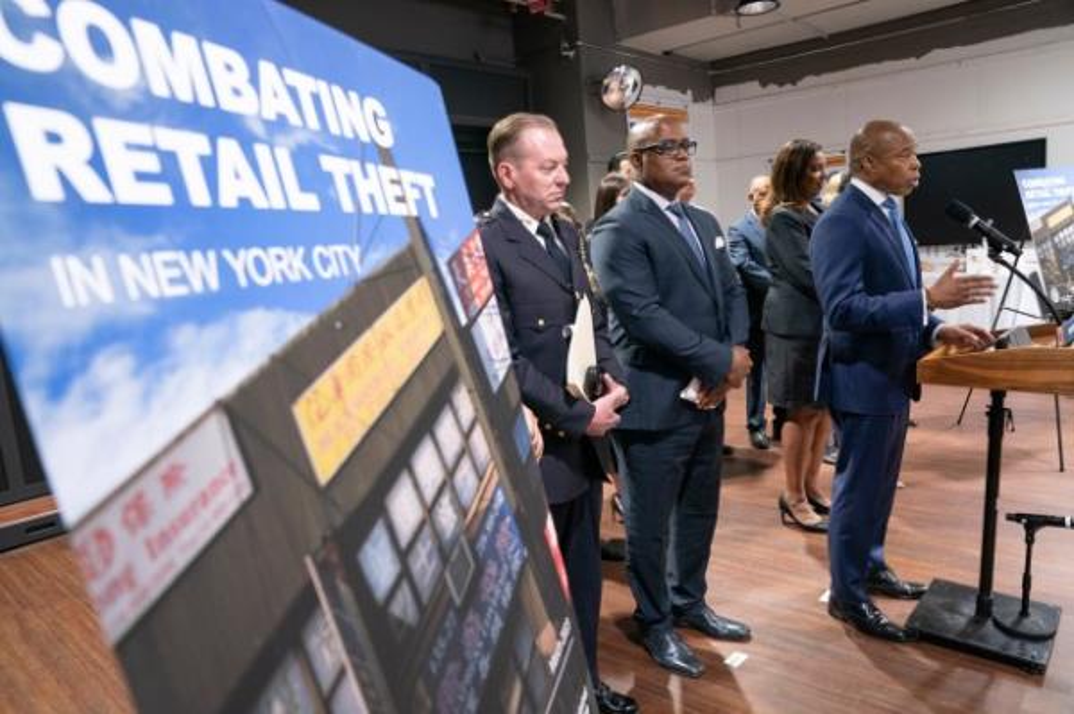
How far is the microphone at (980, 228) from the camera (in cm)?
192.8
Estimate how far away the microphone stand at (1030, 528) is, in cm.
212.5
